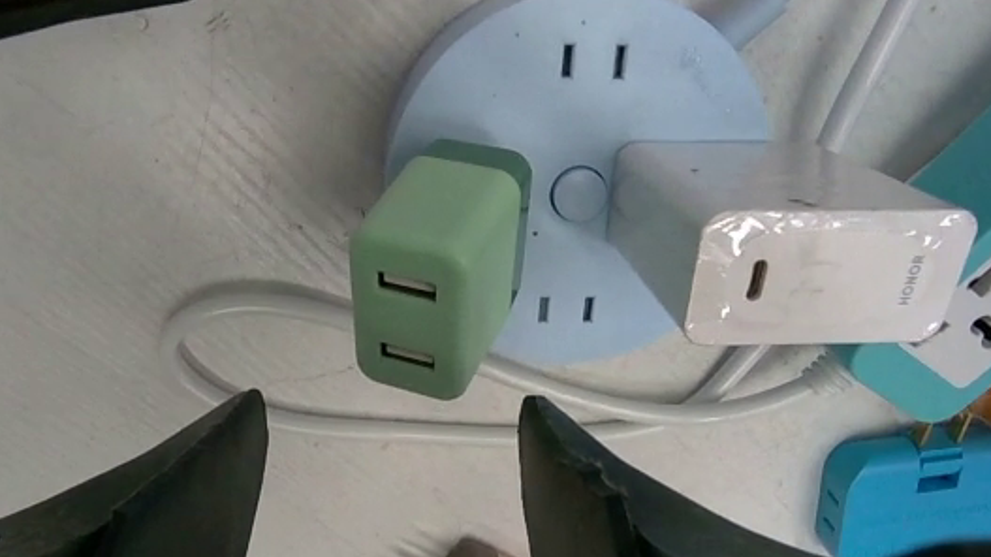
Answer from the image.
For the teal power strip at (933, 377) to get to the round pale-blue power socket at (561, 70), it must be dragged across the image to the left.
Best lateral move for the gripper to clear the white adapter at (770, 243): left.
from the camera's view, the white adapter is, relative to the green plug, on the right.
